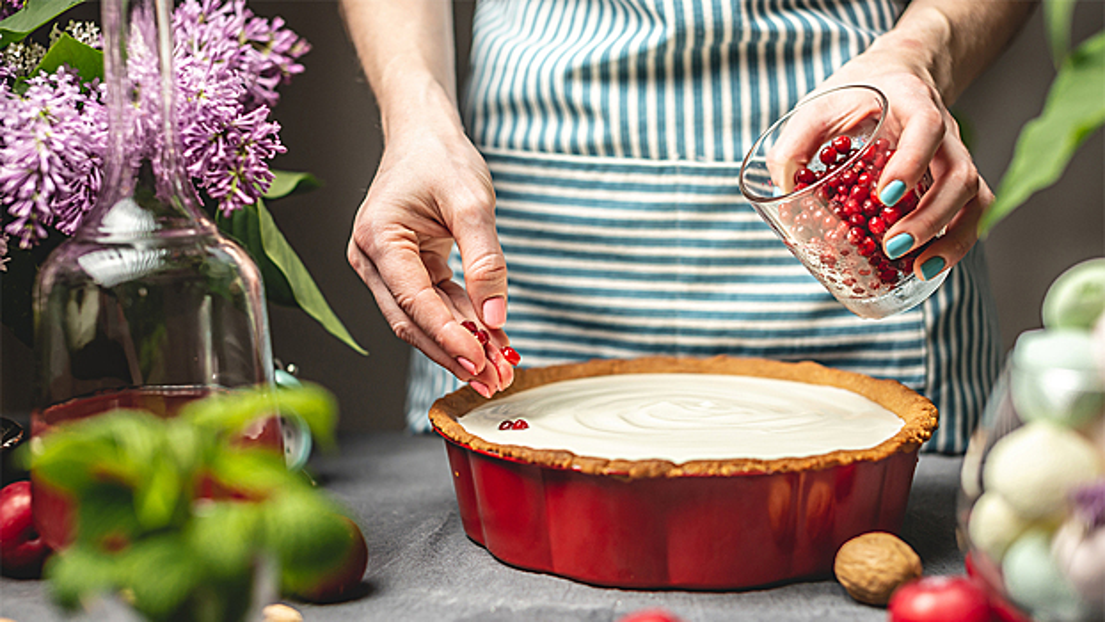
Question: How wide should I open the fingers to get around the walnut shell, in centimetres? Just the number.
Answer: 3.2

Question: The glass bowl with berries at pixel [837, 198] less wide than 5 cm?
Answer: No.

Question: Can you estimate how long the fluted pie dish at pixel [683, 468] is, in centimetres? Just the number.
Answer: 22.0

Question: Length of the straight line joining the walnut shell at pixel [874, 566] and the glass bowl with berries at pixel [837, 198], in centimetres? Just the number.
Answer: 17.5

